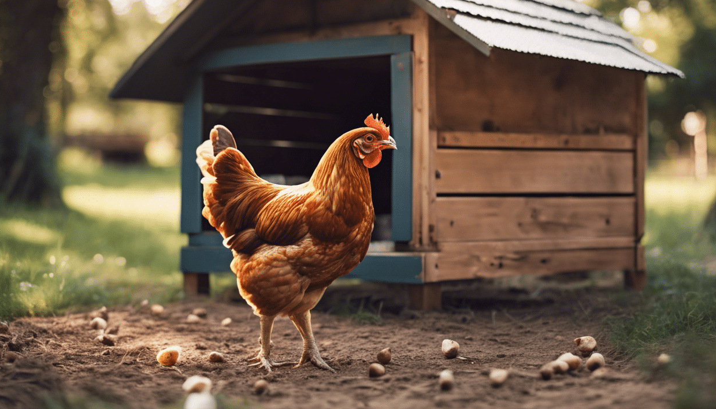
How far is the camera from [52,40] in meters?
9.95

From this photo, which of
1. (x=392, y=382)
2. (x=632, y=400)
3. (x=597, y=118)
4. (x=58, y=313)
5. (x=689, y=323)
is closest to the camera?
(x=632, y=400)

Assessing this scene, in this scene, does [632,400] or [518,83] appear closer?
[632,400]

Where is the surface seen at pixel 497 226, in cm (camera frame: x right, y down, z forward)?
(114, 18, 520)

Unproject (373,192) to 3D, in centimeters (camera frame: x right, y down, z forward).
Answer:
(17, -13, 721)

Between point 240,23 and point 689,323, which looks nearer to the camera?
point 689,323

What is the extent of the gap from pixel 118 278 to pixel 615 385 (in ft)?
17.1

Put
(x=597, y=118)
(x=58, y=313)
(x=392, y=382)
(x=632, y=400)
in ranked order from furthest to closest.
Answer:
(x=597, y=118) > (x=58, y=313) > (x=392, y=382) > (x=632, y=400)

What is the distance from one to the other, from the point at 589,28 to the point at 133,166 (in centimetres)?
2384

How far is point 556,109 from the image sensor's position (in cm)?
554

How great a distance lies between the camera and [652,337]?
145 inches

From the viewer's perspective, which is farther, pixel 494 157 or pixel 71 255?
pixel 71 255

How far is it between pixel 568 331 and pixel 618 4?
851 cm

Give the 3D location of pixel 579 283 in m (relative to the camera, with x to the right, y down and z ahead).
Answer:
(2.24, 0.80, 6.44)

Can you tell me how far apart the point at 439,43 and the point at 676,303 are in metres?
2.55

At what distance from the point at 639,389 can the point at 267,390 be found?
1586 mm

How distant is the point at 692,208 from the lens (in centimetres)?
1147

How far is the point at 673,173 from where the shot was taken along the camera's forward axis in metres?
30.0

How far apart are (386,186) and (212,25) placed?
259cm

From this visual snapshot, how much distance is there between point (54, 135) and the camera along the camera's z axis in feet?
72.8

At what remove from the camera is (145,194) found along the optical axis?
1580cm

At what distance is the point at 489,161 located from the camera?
516cm

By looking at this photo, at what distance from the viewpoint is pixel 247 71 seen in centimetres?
663
